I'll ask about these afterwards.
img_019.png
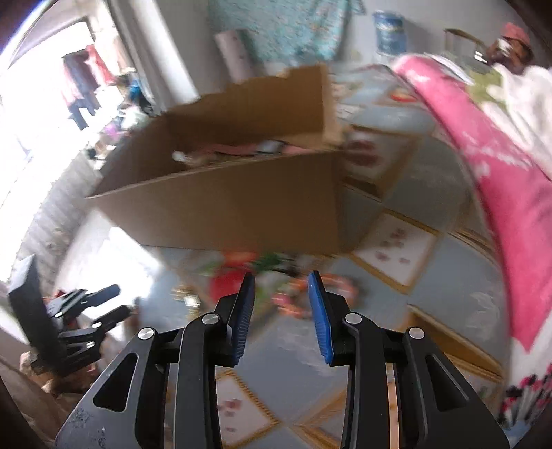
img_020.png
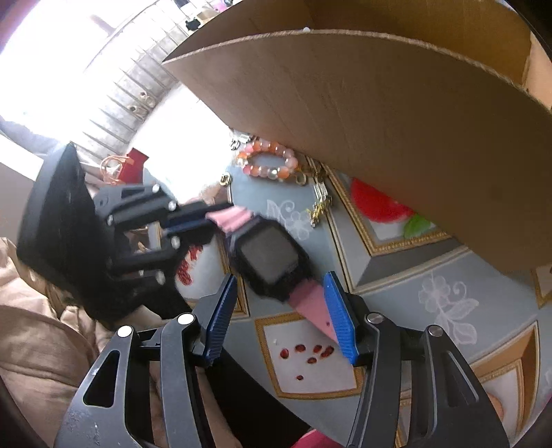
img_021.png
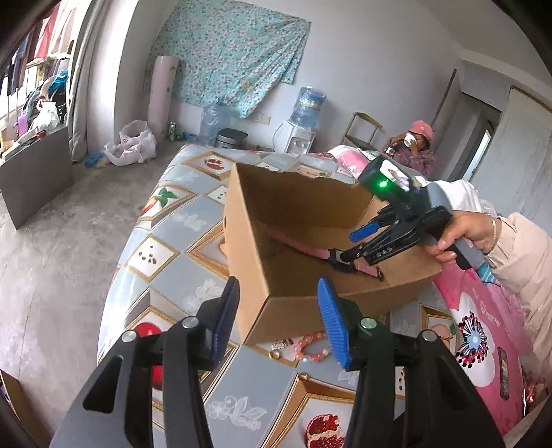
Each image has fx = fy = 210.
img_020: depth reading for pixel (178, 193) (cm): 24.0
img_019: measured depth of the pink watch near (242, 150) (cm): 33.1
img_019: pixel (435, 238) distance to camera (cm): 16.2
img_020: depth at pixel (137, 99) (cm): 150.2
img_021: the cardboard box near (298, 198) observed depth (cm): 35.6
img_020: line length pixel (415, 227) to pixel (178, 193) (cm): 25.3
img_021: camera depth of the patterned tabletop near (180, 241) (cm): 29.0
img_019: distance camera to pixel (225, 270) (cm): 21.4
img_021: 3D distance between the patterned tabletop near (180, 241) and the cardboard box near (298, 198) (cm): 20.6
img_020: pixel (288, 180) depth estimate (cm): 17.6
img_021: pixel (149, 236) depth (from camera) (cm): 27.7
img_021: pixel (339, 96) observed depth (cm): 168.6
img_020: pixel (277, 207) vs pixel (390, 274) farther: pixel (277, 207)
